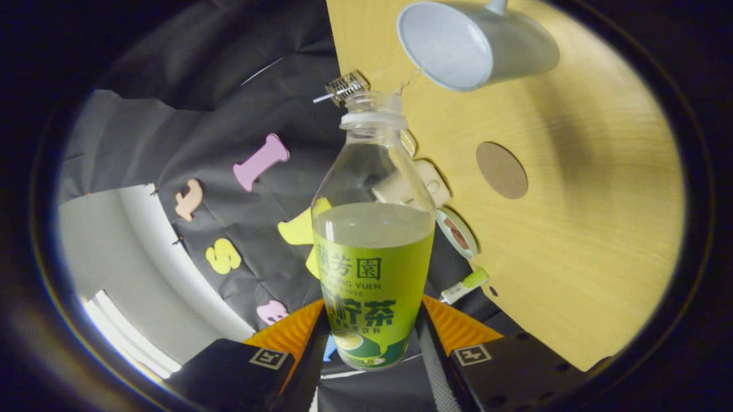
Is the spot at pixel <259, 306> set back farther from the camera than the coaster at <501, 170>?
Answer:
Yes.
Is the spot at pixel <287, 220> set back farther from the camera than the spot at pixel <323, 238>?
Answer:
Yes.
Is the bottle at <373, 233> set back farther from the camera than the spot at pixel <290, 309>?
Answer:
No.
